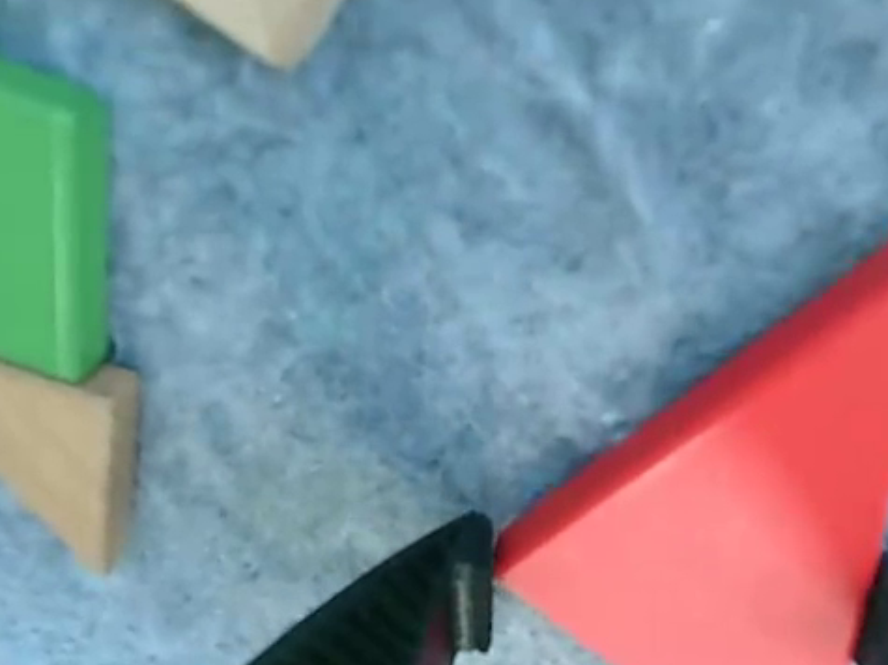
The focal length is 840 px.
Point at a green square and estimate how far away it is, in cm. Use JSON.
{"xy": [14, 135], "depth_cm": 8.5}
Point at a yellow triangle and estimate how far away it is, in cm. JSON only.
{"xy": [60, 439], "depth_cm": 10.9}
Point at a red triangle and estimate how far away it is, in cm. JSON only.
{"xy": [707, 555], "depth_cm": 10.6}
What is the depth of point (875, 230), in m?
0.088
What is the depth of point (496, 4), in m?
0.081
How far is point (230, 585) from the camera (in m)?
0.134
